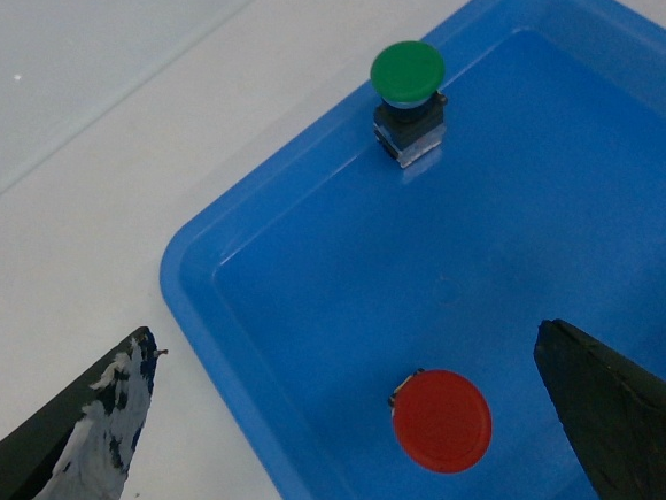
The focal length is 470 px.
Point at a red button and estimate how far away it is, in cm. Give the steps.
Pixel: (442, 421)
Edges: (393, 425), (491, 418)
Span in the image = √((491 - 393)² + (425 - 418)²) = 98 px
Physical span ≈ 3.7 cm
Depth = focal length · physical span / span in the image = 470 · 3.7 / 98 = 17.7 cm
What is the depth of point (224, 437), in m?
0.270
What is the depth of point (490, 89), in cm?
30.6
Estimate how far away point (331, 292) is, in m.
0.284
